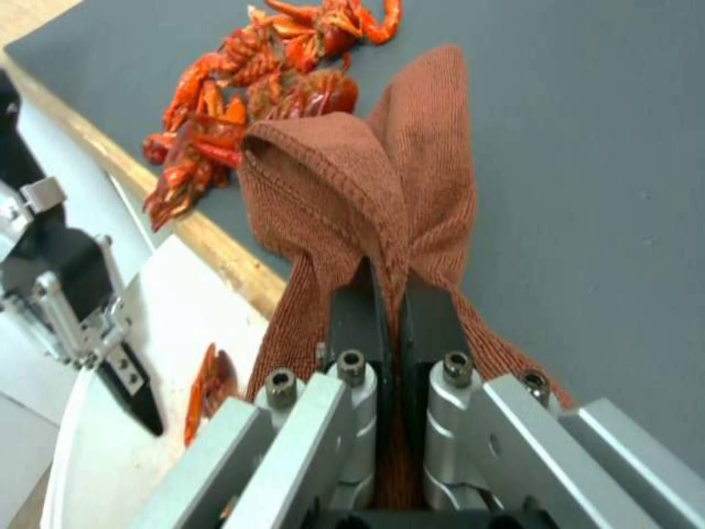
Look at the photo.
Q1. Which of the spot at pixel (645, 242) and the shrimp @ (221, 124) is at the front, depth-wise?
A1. The spot at pixel (645, 242).

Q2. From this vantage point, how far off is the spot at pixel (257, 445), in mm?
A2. Around 77 millimetres.

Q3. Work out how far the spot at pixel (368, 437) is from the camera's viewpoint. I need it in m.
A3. Around 0.085 metres.

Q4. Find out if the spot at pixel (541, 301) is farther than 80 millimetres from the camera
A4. Yes.

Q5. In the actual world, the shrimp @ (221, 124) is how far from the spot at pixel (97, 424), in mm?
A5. Around 169 millimetres.

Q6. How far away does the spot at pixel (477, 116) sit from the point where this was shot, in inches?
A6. Around 8.8 inches.

